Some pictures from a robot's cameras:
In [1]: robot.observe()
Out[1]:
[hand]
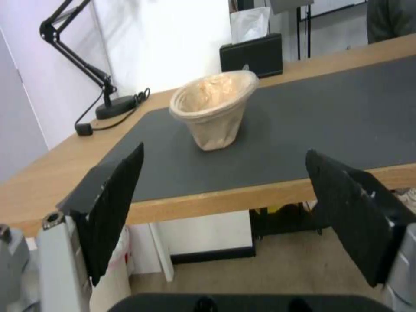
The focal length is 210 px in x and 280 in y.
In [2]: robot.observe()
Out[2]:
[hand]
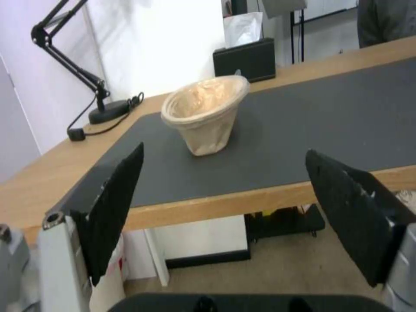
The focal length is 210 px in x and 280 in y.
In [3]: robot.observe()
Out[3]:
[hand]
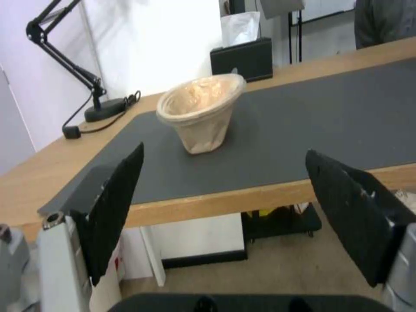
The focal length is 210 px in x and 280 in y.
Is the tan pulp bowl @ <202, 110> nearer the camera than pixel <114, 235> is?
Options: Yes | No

No

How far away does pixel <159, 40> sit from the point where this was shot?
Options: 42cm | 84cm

84cm

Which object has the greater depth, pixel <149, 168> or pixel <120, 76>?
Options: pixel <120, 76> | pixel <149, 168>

pixel <120, 76>

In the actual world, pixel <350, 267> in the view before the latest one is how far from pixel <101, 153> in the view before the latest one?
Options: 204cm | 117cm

117cm

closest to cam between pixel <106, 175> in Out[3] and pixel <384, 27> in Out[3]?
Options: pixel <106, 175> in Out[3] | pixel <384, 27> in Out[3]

pixel <106, 175> in Out[3]

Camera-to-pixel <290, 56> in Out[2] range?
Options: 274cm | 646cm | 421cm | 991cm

274cm

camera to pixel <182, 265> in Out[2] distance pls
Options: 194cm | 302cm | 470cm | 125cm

125cm

